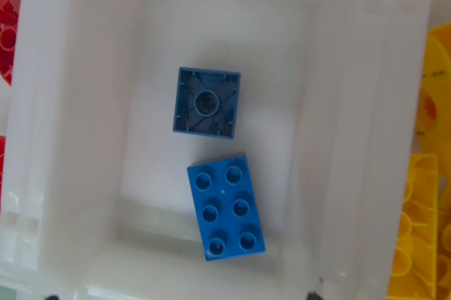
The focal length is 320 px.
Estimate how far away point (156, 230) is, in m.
0.195
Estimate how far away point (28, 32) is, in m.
0.126
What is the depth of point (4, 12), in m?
0.189
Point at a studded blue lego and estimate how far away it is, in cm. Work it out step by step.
Location: (221, 180)
Endpoints: (196, 214), (255, 202)
Span in pixels = sqrt((255 - 196)^2 + (214 - 202)^2) = 60 px
Physical span ≈ 3.1 cm
Distance = focal length * physical span / span in pixels = 320 * 3.1 / 60 = 16.5 cm
